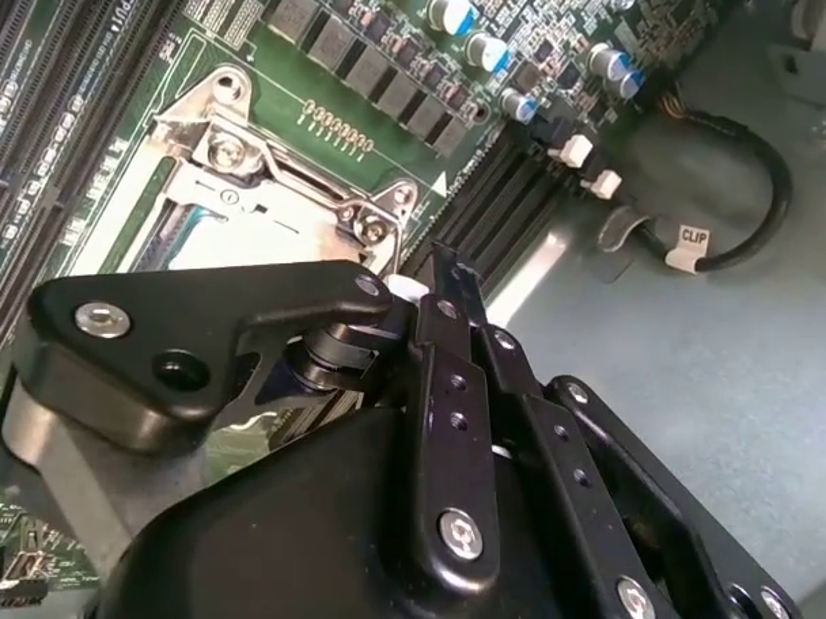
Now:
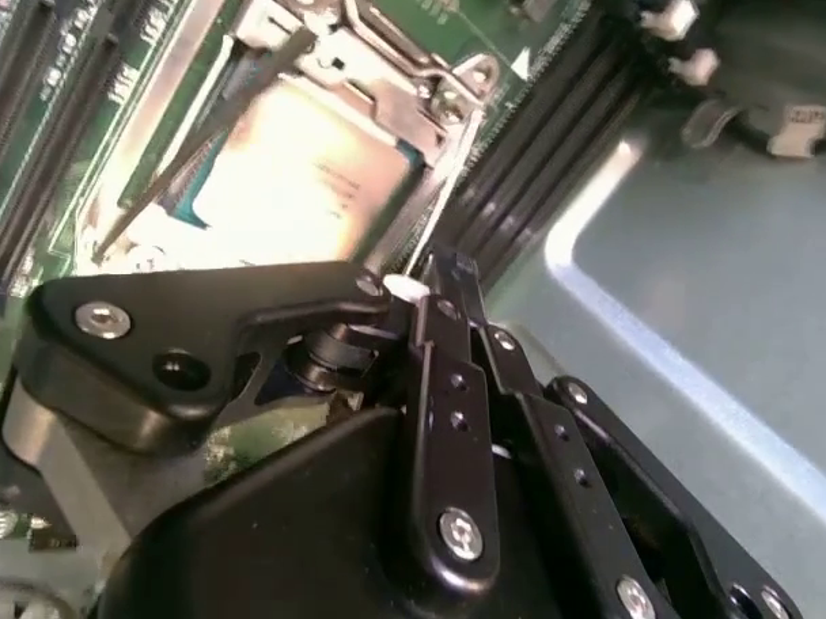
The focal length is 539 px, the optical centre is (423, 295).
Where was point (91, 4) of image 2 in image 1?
[42, 177]
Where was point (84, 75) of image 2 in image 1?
[38, 230]
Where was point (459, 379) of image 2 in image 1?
on the gripper
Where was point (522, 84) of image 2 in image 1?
[442, 200]
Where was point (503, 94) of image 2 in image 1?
[424, 209]
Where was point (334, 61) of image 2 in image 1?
[258, 207]
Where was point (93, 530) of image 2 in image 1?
on the gripper
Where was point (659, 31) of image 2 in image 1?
[562, 160]
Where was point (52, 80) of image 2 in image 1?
[9, 235]
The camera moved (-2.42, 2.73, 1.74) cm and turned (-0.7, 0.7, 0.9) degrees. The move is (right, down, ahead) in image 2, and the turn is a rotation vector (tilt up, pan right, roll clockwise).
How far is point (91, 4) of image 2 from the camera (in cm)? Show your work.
In image 1: (42, 177)
Lens distortion: small
With the camera's turn undone = (42, 177) rotated by (0.7, -0.7, -0.9) degrees = (29, 175)
Disparity in y = 175 - 4 = 171 px
Pixels from centre = 175 - 295 = -120 px
Depth = (focal length * move down - pixels from centre * move ahead) / disparity = (539 * 2.73 - (-120) * 1.74) / 171 = (1471.47 - (-208.8)) / 171 = 1680.27 / 171 = 9.8 cm
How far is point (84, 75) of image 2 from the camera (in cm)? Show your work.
In image 1: (38, 230)
Lens distortion: small
With the camera's turn undone = (38, 230) rotated by (0.7, -0.7, -0.9) degrees = (26, 229)
Disparity in y = 229 - 75 = 154 px
Pixels from centre = 229 - 295 = -66 px
Depth = (focal length * move down - pixels from centre * move ahead) / disparity = (539 * 2.73 - (-66) * 1.74) / 154 = (1471.47 - (-114.84)) / 154 = 1586.31 / 154 = 10.3 cm
